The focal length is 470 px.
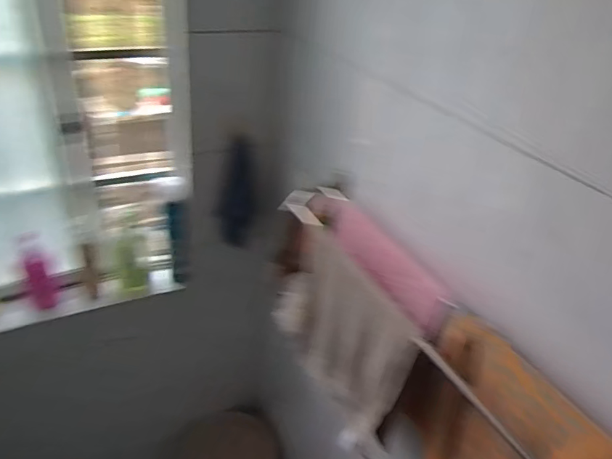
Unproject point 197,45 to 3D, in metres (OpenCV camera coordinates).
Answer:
(-0.254, -0.432, 1.105)

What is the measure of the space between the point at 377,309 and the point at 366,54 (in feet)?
2.18

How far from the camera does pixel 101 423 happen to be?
1.67 metres

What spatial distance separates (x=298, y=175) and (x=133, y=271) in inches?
24.03

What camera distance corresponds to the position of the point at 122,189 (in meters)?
1.50

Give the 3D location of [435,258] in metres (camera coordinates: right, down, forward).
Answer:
(0.368, 0.081, 1.364)

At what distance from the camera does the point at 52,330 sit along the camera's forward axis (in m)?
1.41

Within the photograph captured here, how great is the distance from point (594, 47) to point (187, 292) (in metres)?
1.24

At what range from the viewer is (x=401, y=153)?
1311 mm

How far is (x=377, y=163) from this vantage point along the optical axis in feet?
4.38

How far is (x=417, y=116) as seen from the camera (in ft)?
4.23

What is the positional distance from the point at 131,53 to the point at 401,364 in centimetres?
112.8

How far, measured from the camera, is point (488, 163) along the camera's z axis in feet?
4.27

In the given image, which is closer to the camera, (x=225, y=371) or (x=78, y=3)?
(x=78, y=3)

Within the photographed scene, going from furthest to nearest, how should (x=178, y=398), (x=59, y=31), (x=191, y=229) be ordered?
(x=178, y=398), (x=191, y=229), (x=59, y=31)

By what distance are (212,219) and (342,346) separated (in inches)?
24.65

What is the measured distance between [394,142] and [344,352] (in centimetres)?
60.6

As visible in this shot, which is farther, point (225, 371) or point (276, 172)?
point (225, 371)

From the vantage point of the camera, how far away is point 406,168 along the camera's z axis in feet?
4.37

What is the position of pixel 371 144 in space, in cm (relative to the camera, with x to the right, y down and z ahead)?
(17.9, -23.2, 131.1)

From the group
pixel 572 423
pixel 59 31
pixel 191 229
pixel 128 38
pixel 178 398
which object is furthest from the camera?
pixel 178 398

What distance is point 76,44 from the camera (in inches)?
44.82

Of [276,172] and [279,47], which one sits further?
[276,172]
